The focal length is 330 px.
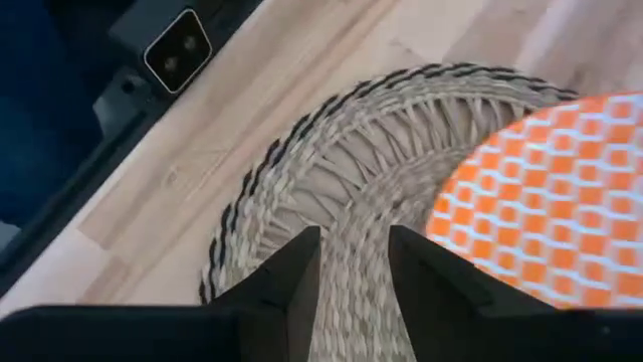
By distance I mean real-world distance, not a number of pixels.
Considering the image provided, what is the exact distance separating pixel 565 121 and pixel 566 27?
108mm

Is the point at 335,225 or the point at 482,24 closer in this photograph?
the point at 335,225

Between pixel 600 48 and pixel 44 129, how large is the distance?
410mm

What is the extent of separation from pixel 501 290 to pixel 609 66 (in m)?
0.285

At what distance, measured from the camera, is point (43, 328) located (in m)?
0.034

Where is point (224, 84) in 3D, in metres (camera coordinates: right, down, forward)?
(-0.067, -0.065, 0.218)

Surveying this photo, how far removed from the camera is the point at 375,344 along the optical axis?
183 millimetres

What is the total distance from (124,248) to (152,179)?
4.4 centimetres

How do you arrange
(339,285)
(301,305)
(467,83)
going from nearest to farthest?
(301,305) → (339,285) → (467,83)

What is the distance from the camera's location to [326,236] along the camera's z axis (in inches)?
7.51

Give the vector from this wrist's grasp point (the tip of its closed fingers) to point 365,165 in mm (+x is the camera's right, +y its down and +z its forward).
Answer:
(14, -29, 94)

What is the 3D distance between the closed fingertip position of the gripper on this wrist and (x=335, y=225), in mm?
84

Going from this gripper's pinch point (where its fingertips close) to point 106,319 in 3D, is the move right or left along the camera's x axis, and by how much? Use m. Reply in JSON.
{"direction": "left", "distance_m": 0.034}

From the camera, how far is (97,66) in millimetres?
226

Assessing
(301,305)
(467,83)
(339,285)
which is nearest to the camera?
(301,305)

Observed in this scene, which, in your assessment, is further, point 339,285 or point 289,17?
point 289,17

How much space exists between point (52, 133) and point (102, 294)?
11.6 centimetres

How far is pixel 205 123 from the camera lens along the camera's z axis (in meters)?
0.212

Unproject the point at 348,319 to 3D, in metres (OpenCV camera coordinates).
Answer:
(0.013, 0.078, 0.185)

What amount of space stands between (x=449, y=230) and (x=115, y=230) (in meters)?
0.200

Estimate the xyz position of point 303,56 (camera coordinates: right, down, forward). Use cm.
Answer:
(-1.4, -8.6, 22.5)

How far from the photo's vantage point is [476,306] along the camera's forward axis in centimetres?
5.8

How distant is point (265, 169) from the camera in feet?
0.672

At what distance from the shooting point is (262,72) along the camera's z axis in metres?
0.220

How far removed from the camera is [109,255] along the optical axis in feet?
0.630

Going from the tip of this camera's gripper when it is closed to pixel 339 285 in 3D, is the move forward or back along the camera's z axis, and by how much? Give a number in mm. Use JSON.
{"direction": "forward", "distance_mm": 77}

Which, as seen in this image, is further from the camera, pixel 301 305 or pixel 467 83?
pixel 467 83
